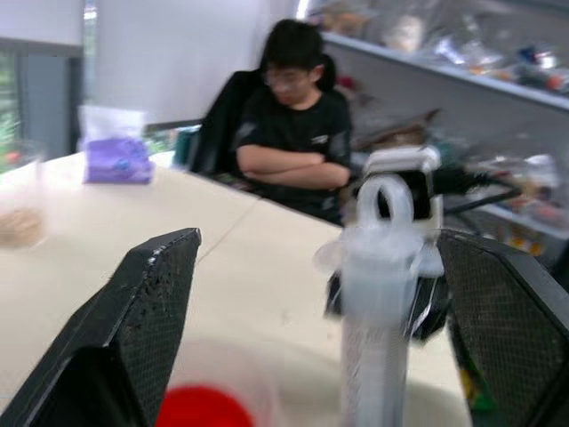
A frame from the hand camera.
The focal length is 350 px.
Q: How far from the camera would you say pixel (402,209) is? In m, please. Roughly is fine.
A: 0.23 m.
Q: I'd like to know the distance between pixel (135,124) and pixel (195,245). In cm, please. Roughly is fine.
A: 65 cm.
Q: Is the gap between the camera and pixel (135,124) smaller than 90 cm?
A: Yes.
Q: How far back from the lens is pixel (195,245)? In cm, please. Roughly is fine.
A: 10 cm.
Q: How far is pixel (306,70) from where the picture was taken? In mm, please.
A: 1029 mm.
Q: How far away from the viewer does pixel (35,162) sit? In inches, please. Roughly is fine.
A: 16 in.
